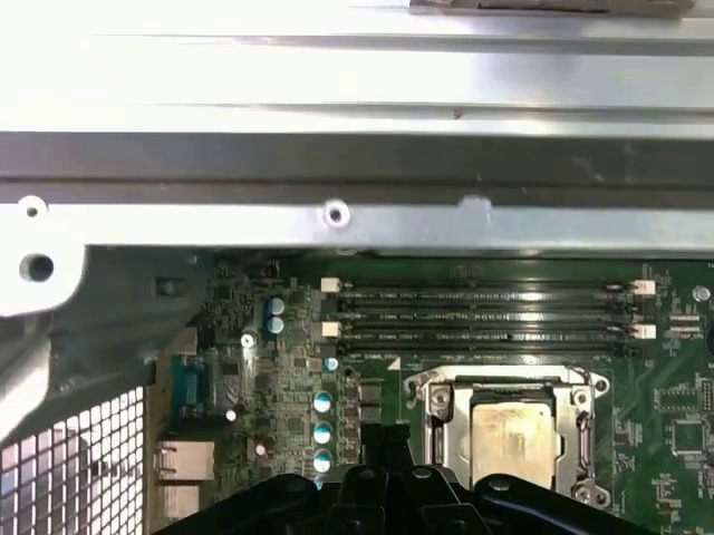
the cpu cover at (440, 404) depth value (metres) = 0.212
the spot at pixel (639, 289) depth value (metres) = 0.204
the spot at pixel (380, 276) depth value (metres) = 0.219
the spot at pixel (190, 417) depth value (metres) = 0.212
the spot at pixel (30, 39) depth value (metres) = 0.245
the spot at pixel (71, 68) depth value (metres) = 0.246
